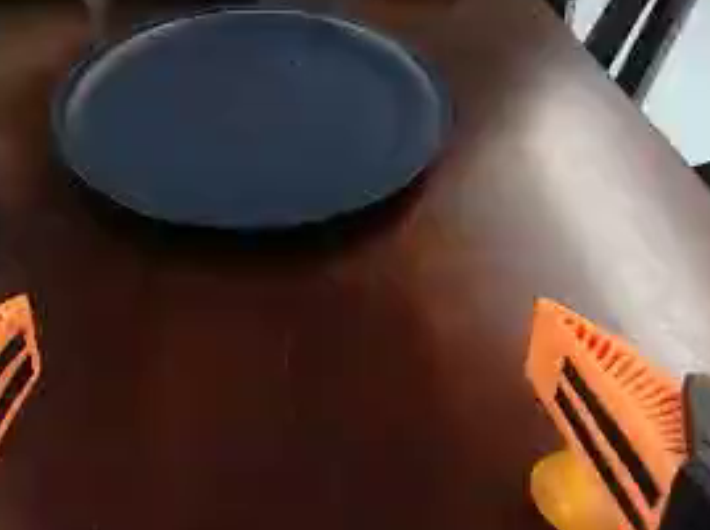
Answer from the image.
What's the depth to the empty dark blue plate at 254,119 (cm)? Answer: 40.0 cm
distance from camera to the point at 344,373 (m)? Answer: 0.285 m
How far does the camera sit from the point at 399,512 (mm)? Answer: 248 mm
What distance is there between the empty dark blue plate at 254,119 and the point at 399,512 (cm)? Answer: 25.3 cm
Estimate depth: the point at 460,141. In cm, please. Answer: 40.9 cm
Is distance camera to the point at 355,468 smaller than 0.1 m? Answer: No
